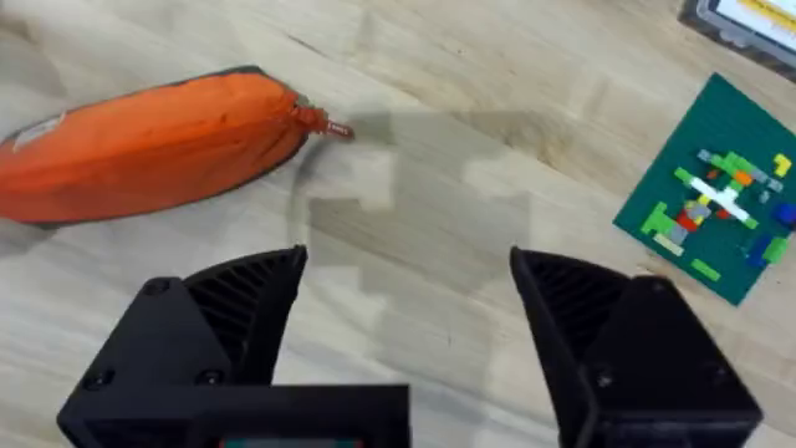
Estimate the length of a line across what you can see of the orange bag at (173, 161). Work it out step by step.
Real span ≈ 8.1 cm
Opposite edges: (154, 89), (184, 203)
Span in pixels = √((184 − 154)² + (203 − 89)²) = 118 px
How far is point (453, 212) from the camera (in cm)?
40.1
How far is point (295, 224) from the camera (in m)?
0.388
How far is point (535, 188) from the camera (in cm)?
40.6
